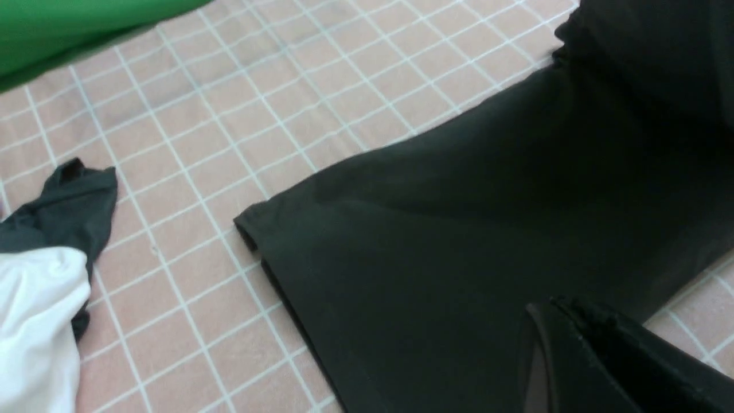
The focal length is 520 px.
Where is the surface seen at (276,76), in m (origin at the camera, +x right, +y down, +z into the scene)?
(-0.090, -0.134, 0.508)

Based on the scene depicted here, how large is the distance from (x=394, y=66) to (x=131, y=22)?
278mm

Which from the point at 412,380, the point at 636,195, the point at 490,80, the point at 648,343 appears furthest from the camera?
the point at 490,80

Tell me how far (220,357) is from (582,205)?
0.295 metres

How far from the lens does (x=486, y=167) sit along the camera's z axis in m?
0.431

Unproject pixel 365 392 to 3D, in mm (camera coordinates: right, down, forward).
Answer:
(-2, 120, 348)

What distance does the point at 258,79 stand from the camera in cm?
50.7

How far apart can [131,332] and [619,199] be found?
1.251 feet

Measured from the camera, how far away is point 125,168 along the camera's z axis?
1.506ft

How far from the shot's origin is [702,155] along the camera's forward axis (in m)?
0.410

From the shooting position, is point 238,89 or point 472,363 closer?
point 472,363

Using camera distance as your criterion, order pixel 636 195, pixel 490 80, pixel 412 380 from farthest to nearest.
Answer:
pixel 490 80
pixel 636 195
pixel 412 380

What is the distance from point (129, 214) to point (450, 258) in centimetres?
26.6

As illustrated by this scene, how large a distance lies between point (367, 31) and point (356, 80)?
0.228 ft

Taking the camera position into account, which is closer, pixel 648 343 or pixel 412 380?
pixel 648 343

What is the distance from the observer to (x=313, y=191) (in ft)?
1.408

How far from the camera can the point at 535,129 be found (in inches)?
17.59

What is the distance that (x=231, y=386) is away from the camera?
14.05 inches

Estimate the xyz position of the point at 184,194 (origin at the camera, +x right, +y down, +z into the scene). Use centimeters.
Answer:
(-15.6, -1.6, 44.2)

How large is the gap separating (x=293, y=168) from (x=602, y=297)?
26.3cm

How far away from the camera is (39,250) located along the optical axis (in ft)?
1.167

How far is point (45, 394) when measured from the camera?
1.048 ft

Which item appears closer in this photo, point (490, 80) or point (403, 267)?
point (403, 267)
